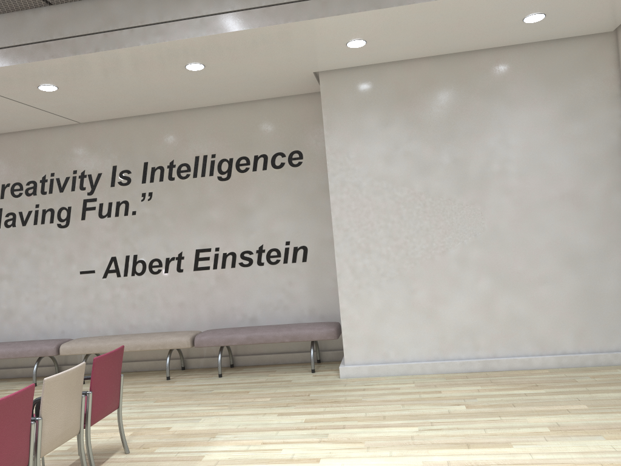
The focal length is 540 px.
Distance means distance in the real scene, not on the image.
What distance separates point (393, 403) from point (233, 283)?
2973 mm

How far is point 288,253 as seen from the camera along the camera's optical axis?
23.4 ft

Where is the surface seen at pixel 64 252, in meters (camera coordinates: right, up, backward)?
(-3.49, -0.27, -7.63)

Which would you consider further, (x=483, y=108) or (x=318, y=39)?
(x=483, y=108)

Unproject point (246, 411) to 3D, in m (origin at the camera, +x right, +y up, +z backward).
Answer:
(-0.62, -1.73, -5.24)

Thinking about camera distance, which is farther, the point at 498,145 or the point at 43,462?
the point at 498,145

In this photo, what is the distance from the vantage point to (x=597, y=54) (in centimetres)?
572

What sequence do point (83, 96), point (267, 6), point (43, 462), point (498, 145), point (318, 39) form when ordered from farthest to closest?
point (83, 96) → point (498, 145) → point (318, 39) → point (267, 6) → point (43, 462)

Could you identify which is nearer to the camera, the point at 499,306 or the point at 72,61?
the point at 72,61

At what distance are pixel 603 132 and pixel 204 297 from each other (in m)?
5.19

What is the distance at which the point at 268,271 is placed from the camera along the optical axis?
716cm

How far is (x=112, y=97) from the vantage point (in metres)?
6.44

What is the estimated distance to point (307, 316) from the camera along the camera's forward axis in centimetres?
709

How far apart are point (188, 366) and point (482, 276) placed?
403 cm

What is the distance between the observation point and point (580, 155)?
5756mm

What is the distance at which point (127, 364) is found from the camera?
24.4 feet

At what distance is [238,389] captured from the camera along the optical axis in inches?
238

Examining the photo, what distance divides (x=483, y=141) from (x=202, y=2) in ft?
10.6

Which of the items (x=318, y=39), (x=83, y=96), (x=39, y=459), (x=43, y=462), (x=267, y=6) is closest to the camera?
(x=39, y=459)

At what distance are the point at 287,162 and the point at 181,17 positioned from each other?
8.65 ft

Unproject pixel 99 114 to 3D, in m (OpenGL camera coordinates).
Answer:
(-2.81, 1.58, -7.17)

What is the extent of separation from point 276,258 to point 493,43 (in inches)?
143

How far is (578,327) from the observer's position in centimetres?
577
